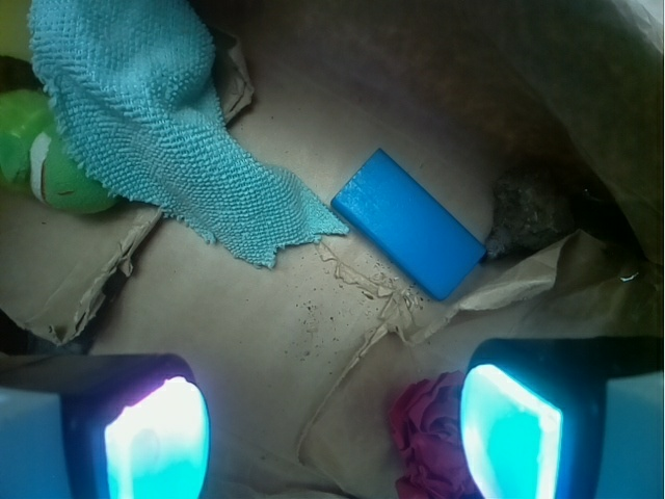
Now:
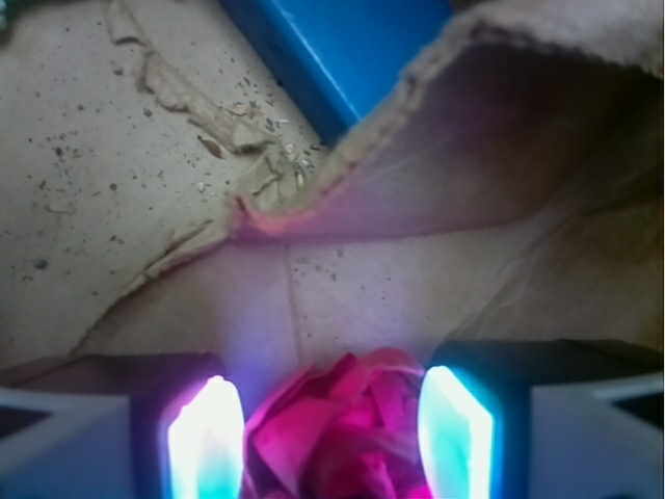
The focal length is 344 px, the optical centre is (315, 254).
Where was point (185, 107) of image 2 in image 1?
[356, 282]
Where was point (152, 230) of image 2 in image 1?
[348, 334]
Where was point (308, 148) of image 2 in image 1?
[408, 287]
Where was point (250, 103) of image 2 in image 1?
[381, 273]
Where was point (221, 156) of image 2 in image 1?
[373, 298]
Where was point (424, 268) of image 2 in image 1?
[474, 337]
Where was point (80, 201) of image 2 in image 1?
[319, 326]
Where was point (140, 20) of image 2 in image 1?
[332, 249]
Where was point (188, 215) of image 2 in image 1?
[362, 326]
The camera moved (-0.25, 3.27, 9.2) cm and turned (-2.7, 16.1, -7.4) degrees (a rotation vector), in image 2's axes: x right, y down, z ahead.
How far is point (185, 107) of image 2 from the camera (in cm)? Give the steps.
Match in image 1: (356, 282)
Lens distortion: small
With the camera's turn undone = (356, 282) rotated by (2.7, -16.1, 7.4) degrees = (256, 265)
Shift in y = 265 - 107 = 158 px
Pixels from centre = 265 - 254 = 11 px
Depth = (focal length * move down - pixels from centre * move ahead) / shift = (344 * 3.27 - 11 * 9.2) / 158 = (1124.88 - 101.2) / 158 = 1023.68 / 158 = 6.5 cm
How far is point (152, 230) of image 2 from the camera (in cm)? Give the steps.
Match in image 1: (348, 334)
Lens distortion: small
With the camera's turn undone = (348, 334) rotated by (2.7, -16.1, 7.4) degrees = (241, 316)
Shift in x = 241 - 152 = 89 px
Pixels from centre = 241 - 315 = -74 px
Depth = (focal length * move right - pixels from centre * move ahead) / shift = (344 * (-0.25) - (-74) * 9.2) / 89 = (-86 - (-680.8)) / 89 = 594.8 / 89 = 6.7 cm
